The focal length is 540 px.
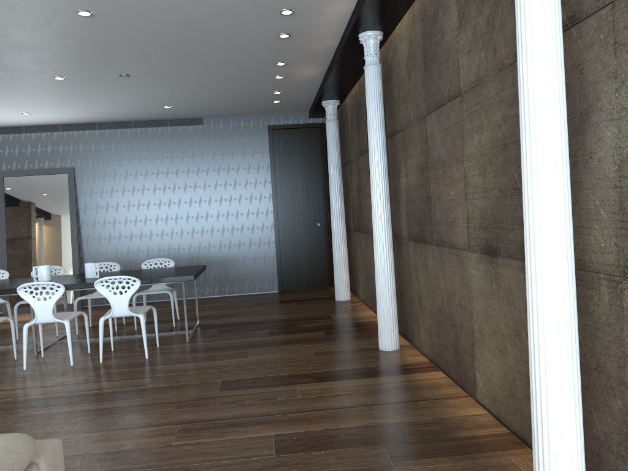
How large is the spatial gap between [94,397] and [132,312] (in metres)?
1.31

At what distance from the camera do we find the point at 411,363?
15.0ft

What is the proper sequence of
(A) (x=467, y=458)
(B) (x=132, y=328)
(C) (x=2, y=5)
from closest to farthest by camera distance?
(A) (x=467, y=458)
(C) (x=2, y=5)
(B) (x=132, y=328)

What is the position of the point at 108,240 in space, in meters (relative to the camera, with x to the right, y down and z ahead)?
(-3.38, 0.09, 8.94)

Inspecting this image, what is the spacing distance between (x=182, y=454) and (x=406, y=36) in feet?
11.9

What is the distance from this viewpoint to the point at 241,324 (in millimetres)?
6674

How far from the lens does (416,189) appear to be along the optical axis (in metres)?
4.64

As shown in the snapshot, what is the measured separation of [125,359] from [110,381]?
28.8 inches

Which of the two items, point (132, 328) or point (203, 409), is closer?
point (203, 409)

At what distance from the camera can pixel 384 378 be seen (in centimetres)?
421

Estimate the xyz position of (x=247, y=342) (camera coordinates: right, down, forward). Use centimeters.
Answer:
(-70, 112, 569)

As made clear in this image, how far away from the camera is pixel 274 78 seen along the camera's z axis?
266 inches

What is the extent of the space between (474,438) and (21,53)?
512 centimetres

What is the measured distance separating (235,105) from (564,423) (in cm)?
704

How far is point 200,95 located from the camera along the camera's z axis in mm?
7398

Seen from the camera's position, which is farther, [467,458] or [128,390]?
[128,390]

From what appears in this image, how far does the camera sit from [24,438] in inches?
65.4

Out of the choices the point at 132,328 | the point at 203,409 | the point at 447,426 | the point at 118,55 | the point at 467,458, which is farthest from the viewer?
the point at 132,328

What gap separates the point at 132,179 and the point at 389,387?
642 cm

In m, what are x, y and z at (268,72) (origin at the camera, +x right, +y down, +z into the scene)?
(-0.54, -1.93, 6.45)

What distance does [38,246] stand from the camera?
343 inches

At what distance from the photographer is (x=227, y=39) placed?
515 cm

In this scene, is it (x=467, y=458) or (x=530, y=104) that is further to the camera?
(x=467, y=458)
